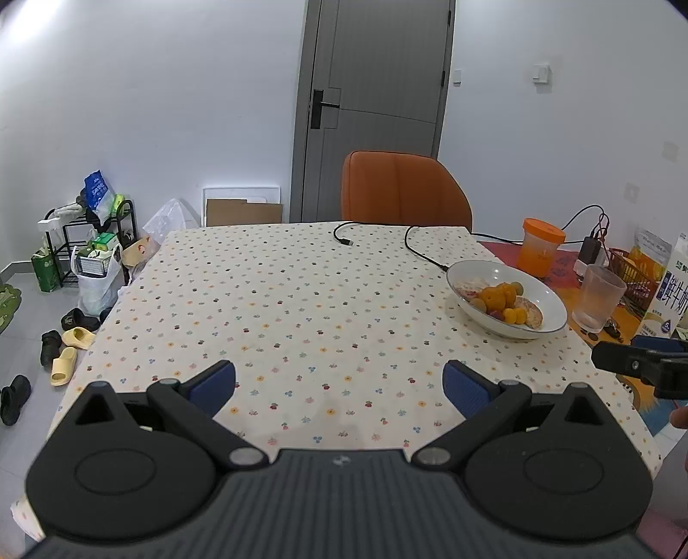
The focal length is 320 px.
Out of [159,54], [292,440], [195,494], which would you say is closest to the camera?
[195,494]

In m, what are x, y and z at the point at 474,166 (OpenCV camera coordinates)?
(0.703, -0.634, 1.494)

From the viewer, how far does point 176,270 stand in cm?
47.6

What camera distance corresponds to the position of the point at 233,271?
0.49 metres

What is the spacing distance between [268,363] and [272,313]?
0.09m

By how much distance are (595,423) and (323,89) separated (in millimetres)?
1878

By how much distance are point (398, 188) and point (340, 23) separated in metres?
1.28

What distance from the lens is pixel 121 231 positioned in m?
1.53

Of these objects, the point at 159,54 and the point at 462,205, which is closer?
the point at 462,205

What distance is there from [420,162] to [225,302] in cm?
75.8

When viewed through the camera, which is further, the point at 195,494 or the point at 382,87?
the point at 382,87

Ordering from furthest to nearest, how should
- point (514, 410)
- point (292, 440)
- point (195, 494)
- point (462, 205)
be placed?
point (462, 205), point (292, 440), point (514, 410), point (195, 494)

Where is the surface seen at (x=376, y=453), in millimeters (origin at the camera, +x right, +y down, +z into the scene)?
(7, 35, 60)

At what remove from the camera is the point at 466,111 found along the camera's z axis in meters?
1.48

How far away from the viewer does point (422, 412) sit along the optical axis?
284 mm

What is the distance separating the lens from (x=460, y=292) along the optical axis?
1.497 ft

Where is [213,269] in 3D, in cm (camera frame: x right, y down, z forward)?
(-20.6, -2.7, 48.9)

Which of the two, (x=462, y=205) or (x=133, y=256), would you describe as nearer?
(x=462, y=205)

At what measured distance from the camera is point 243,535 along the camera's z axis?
38 mm

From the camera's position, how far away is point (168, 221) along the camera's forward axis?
1538 millimetres

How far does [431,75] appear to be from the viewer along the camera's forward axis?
1584mm

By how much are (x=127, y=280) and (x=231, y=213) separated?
0.75 m

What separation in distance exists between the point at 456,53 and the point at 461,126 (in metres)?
0.51
